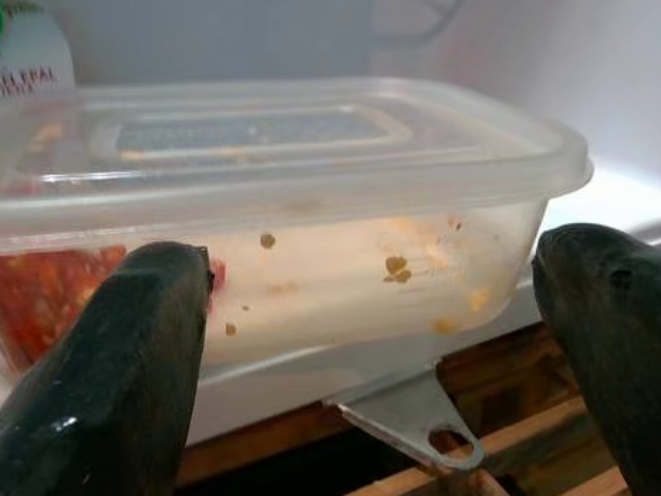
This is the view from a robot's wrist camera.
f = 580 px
checking depth order, the container seen at (262, 213) or the surface at (566, 23) nearer the camera?
the container seen at (262, 213)
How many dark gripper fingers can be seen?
Two
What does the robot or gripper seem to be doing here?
It seems to be reaching to grasp a plastic food box.
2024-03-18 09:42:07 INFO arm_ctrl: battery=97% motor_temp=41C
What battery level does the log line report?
97%
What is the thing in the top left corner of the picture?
A white package with dark lettering and a bit of green
